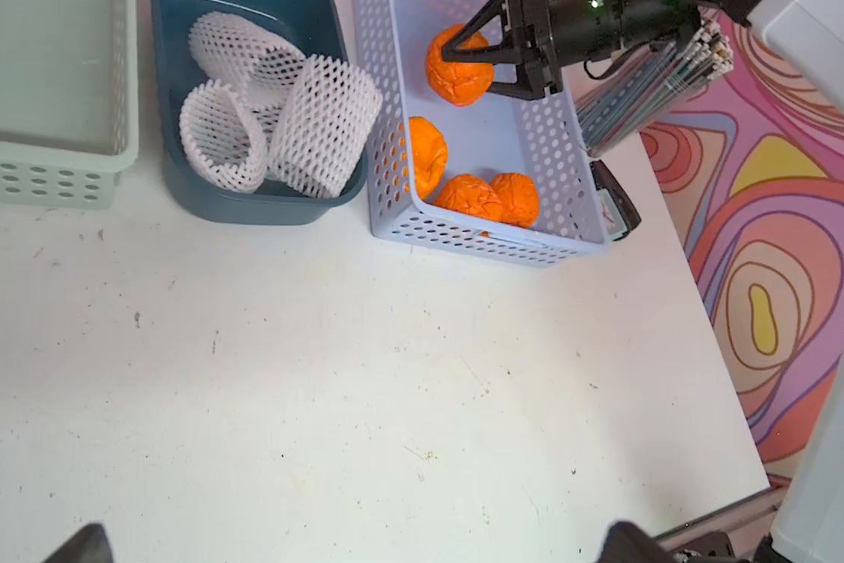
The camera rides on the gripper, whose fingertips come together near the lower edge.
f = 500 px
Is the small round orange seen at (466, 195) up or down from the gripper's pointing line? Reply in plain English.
For pointing at the small round orange seen at (466, 195), the required vertical shift in the gripper's frame is down.
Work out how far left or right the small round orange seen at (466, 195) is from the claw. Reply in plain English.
Measured left/right from the fingertips, the small round orange seen at (466, 195) sits 10.7 centimeters to the right.
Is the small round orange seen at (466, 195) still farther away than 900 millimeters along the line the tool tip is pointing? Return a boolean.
False
